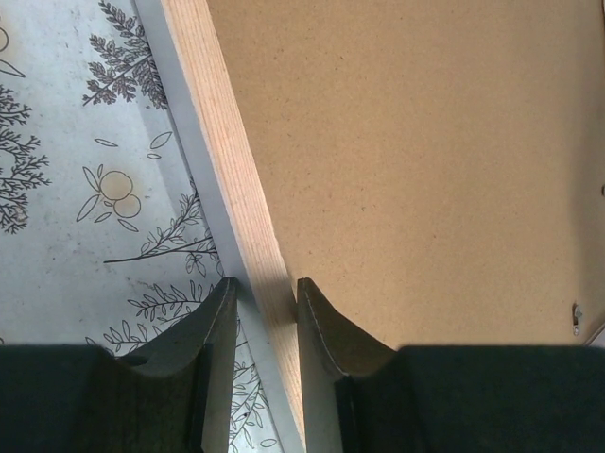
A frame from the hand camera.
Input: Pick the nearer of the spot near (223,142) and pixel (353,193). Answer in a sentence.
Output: Checking the spot near (223,142) against pixel (353,193), the one with less depth is the spot near (223,142).
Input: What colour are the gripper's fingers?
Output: The gripper's fingers are black.
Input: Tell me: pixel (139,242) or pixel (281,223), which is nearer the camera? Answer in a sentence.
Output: Of pixel (139,242) and pixel (281,223), the one in front from the camera's view is pixel (139,242).
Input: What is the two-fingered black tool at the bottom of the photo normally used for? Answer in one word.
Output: Gripping
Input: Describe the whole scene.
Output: A black two-fingered gripper reaches in from the bottom, with its fingers on either side of a pale wooden strip. The strip runs along the edge of a flat brown panel. On the left is a light surface printed with dark leafy sprigs and round fruit or berry shapes.
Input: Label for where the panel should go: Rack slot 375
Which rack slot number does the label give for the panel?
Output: Rack slot 375
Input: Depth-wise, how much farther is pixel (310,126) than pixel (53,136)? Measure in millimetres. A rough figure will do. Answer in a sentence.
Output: Relative to pixel (53,136), pixel (310,126) is further back by 45 millimeters.
